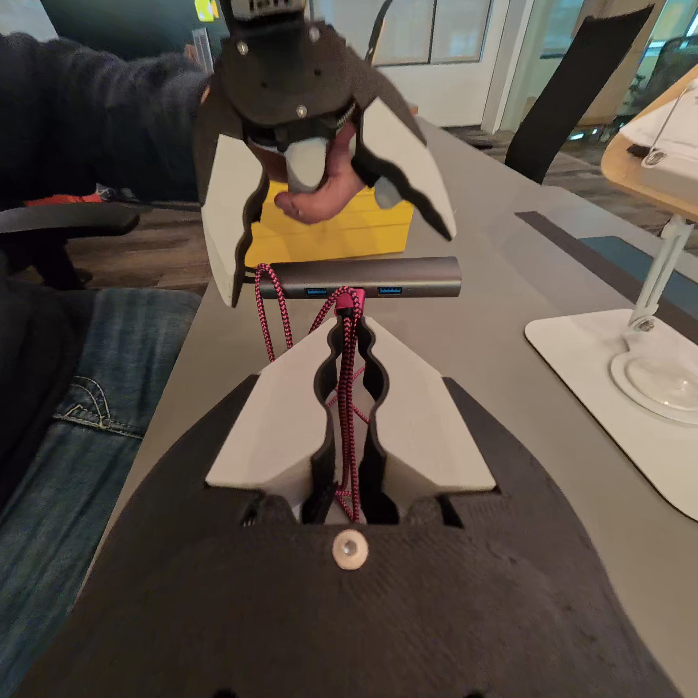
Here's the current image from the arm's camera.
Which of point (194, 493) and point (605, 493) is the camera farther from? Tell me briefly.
Point (605, 493) is the farther one.

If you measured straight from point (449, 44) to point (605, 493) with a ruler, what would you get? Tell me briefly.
It comes to 561.2 centimetres.

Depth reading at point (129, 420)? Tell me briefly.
31.4 centimetres or so.

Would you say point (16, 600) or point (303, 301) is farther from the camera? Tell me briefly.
Farther: point (303, 301)

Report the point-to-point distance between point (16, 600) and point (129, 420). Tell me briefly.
14.7 centimetres

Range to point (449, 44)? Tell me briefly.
386.1 centimetres.

